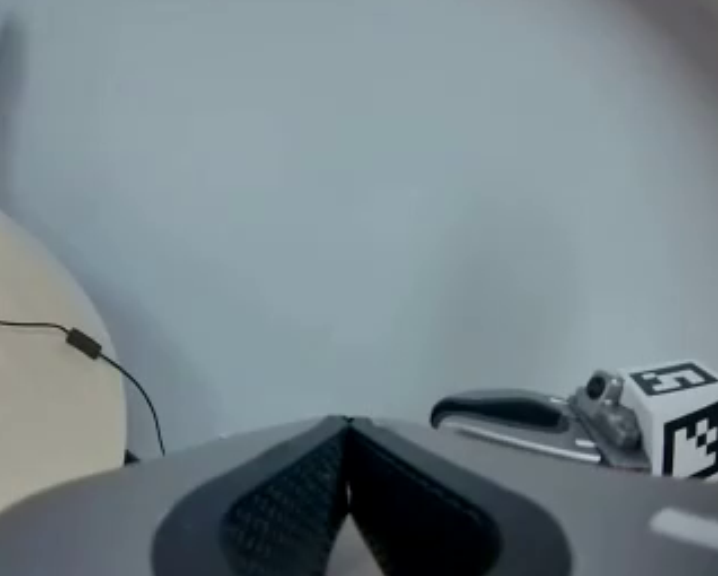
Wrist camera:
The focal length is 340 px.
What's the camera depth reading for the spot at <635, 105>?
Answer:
75.1 centimeters
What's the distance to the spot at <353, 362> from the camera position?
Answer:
89.2 centimeters
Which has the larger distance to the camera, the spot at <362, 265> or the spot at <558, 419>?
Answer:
the spot at <362, 265>
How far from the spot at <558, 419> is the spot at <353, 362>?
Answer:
68.5 centimeters
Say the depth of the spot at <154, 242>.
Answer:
85.3 centimeters
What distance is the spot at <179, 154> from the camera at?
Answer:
81.3 centimeters
